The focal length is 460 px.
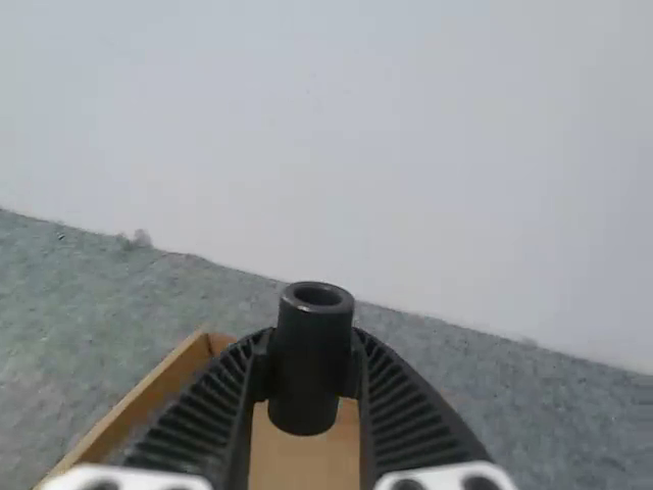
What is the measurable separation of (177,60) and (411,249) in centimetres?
22.9

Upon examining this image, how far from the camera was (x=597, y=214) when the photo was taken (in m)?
0.313

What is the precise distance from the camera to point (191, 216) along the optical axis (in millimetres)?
411

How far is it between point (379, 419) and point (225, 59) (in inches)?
12.33

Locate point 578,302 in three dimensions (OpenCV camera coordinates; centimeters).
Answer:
(17.8, 4.2, 34.1)

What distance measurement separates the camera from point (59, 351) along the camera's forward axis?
31.8 cm

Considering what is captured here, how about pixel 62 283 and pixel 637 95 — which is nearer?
pixel 637 95

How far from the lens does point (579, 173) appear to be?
304 millimetres

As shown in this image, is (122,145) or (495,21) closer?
(495,21)

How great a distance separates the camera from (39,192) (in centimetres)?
45.3

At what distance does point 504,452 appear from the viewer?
10.33 inches

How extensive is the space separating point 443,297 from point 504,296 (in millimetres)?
46

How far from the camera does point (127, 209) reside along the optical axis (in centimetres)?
43.0

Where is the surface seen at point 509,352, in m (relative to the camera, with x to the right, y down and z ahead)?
(0.130, 0.081, 0.347)

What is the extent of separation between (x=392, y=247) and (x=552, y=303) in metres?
0.126

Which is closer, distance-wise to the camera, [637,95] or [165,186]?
[637,95]

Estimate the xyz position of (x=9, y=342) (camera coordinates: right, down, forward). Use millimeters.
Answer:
(-229, 68, 322)

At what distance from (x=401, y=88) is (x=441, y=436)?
0.268 metres

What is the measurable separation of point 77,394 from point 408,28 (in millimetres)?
310

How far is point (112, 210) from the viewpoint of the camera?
1.432 ft

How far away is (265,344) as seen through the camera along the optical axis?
117mm
